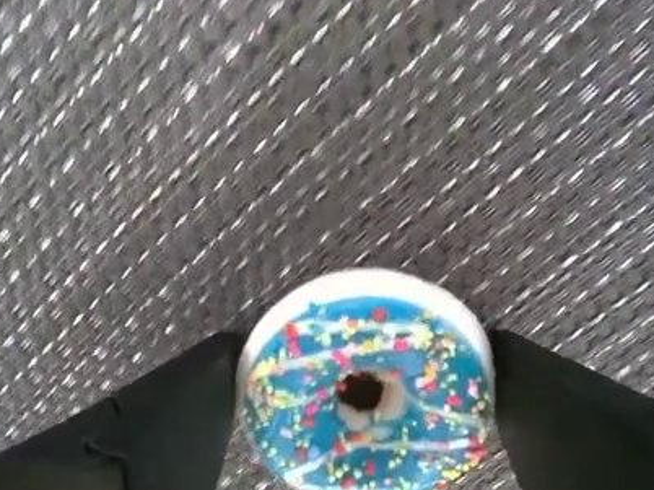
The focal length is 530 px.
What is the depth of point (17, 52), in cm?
9.3
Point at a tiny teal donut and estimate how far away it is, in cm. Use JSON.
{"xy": [370, 464], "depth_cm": 9.6}
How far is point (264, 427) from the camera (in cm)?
9.5
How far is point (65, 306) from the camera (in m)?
0.109
